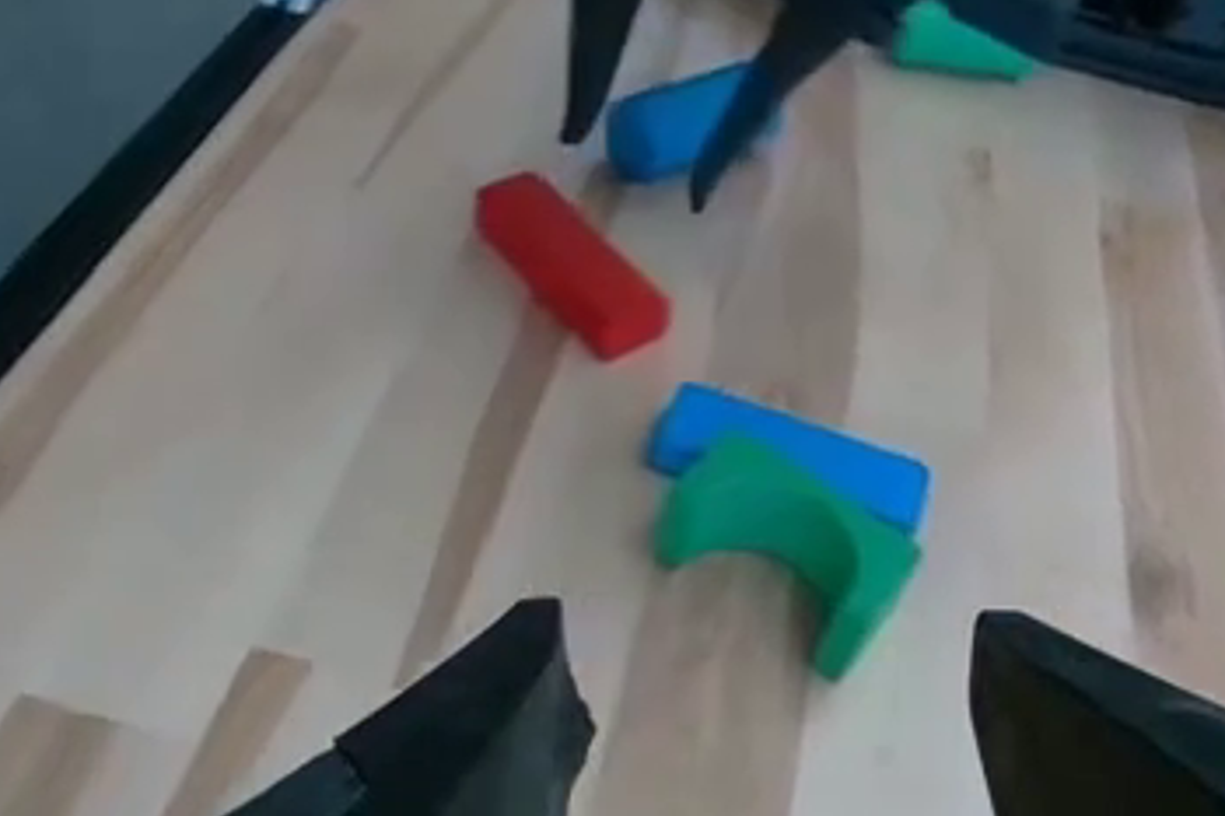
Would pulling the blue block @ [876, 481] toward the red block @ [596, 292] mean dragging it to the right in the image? no
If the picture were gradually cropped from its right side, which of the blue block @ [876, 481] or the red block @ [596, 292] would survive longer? the red block
